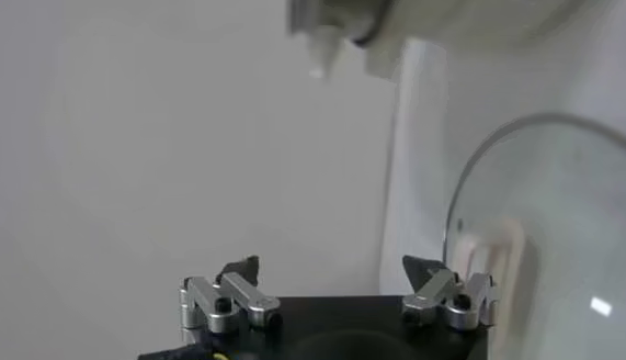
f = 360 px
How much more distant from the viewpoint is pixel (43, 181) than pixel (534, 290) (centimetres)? ~32 centimetres.
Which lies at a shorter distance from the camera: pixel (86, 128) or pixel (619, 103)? Pixel (619, 103).
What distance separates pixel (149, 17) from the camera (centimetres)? ~60 centimetres.
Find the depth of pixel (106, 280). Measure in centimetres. ~68 centimetres.
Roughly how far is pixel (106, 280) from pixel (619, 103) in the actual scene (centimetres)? ~79 centimetres.
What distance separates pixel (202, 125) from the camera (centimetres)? ~64 centimetres.
